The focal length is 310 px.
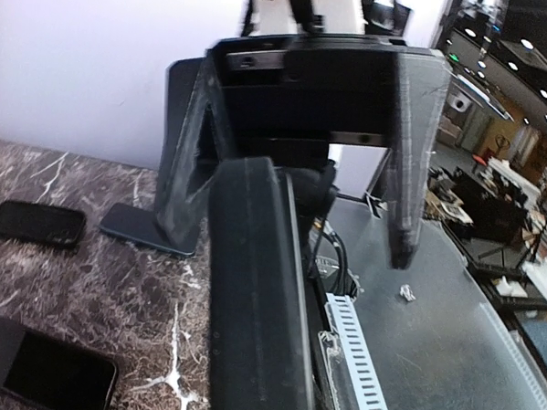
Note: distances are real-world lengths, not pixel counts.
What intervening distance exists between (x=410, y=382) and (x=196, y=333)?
275 millimetres

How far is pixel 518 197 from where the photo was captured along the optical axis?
3.058m

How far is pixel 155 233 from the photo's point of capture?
0.427 metres

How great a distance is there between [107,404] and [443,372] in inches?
16.49

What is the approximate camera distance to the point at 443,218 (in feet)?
8.894

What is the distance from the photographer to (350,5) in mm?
159

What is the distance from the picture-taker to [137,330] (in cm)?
29.5

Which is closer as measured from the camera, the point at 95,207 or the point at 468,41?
the point at 95,207

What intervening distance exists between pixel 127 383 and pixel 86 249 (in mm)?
196

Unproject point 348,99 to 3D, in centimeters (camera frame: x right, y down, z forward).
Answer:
(3.4, -4.7, 13.4)

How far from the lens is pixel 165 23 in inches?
19.98

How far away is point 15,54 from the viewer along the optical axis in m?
0.479

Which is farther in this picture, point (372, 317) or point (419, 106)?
point (372, 317)

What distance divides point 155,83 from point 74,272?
1.339ft

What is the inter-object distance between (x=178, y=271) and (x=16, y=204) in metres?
0.279

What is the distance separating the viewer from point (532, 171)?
397.8 centimetres

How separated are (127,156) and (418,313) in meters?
0.656

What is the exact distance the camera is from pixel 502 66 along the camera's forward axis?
12.912 feet

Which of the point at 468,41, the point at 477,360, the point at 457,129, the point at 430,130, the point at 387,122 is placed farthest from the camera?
the point at 457,129

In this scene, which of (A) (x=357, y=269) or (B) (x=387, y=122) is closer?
(B) (x=387, y=122)

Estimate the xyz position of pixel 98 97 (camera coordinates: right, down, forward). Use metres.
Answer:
(-0.369, -0.230, 0.565)

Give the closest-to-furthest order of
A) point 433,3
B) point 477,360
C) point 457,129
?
point 477,360
point 433,3
point 457,129

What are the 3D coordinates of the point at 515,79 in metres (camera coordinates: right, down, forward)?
(4.093, -2.112, 3.909)
